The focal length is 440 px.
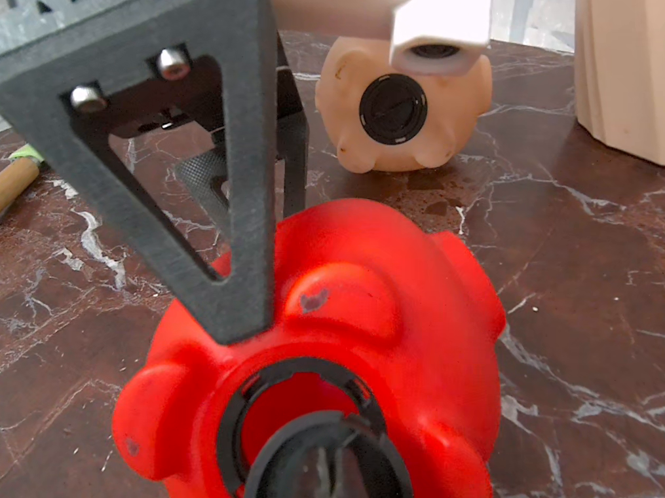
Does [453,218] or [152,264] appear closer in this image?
[152,264]

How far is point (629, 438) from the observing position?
7.29 inches

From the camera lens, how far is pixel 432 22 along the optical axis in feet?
0.453

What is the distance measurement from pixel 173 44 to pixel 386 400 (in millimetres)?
91

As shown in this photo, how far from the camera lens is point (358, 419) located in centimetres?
10.1

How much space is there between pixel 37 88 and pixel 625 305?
0.852 feet

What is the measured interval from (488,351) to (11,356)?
267 millimetres

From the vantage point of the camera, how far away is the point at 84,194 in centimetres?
10.2

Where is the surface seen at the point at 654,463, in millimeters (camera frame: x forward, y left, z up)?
(177, -123, -76)

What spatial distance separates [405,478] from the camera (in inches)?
3.86

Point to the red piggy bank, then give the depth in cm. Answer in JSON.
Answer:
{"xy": [388, 294], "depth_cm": 10.8}

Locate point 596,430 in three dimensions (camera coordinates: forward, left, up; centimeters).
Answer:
(18.9, -10.8, -6.9)

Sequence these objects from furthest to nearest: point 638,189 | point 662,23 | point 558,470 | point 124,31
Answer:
point 638,189, point 662,23, point 558,470, point 124,31

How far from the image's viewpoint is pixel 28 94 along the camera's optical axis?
94 millimetres

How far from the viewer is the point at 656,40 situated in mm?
252

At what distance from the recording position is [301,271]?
0.381ft

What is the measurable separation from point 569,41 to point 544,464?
1.523 feet

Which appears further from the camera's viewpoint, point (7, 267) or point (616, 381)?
point (7, 267)
